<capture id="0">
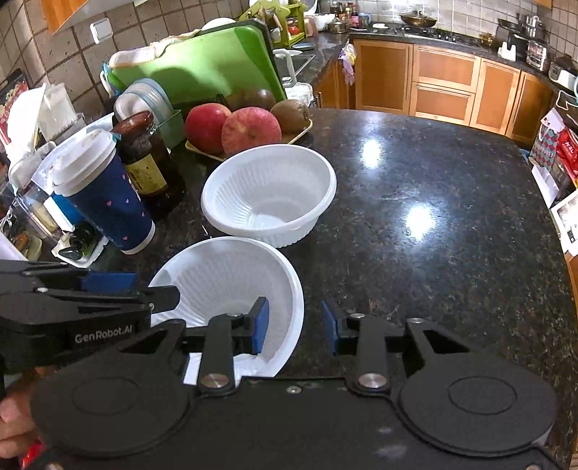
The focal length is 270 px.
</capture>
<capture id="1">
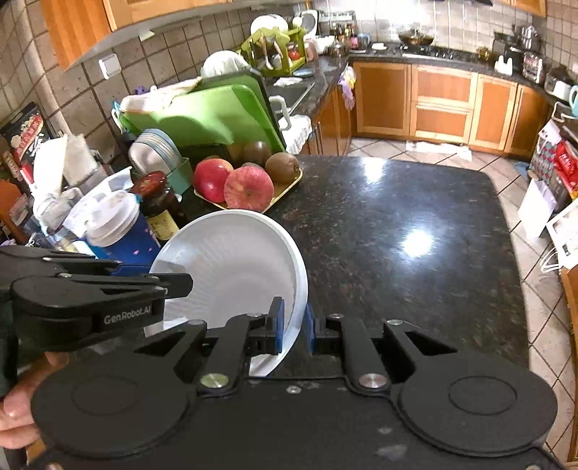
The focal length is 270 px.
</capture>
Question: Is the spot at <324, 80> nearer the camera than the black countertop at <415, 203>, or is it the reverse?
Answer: The black countertop at <415, 203> is closer to the camera.

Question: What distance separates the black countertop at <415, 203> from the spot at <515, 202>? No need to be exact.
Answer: 78 inches or so.

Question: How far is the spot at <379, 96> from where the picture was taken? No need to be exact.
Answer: It's 80 inches away.

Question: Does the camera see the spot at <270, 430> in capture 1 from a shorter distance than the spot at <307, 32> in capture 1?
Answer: Yes

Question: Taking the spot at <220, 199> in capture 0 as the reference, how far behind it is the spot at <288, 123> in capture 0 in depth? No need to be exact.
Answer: Depth difference is 5 inches.

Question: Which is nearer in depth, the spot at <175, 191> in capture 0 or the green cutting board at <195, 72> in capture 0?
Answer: That's the spot at <175, 191> in capture 0.

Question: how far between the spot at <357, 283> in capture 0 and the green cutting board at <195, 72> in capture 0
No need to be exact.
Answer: I'd say 20 inches.

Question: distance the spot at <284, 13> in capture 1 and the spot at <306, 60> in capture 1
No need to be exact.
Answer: They're about 28 inches apart.

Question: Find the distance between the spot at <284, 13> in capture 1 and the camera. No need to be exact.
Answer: About 72 inches from the camera.

